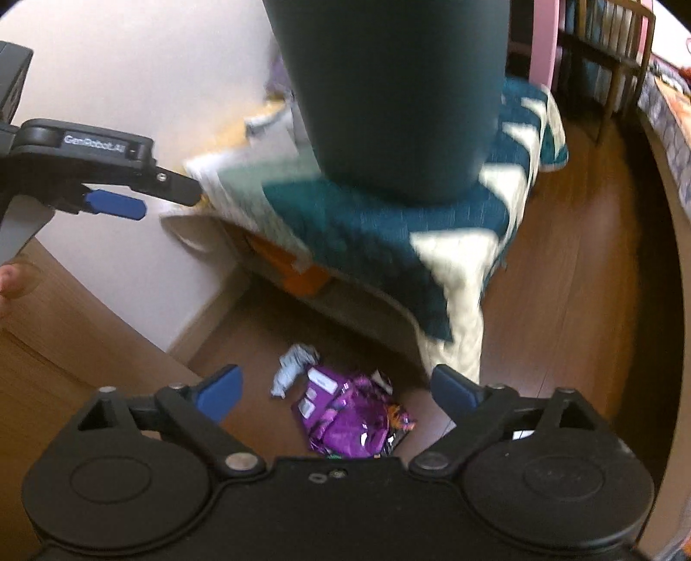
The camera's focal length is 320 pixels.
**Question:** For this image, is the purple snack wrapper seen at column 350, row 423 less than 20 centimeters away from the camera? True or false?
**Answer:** False.

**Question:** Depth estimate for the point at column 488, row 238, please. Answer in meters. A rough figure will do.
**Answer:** 0.28 meters.

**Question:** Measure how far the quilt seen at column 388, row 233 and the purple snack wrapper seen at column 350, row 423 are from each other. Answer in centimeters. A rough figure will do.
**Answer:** 34 centimeters.

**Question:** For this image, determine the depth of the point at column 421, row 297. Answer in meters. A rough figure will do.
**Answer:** 0.30 meters.

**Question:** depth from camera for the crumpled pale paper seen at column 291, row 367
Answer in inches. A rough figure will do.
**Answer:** 24 inches.

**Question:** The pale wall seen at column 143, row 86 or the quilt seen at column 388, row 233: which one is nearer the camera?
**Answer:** The quilt.

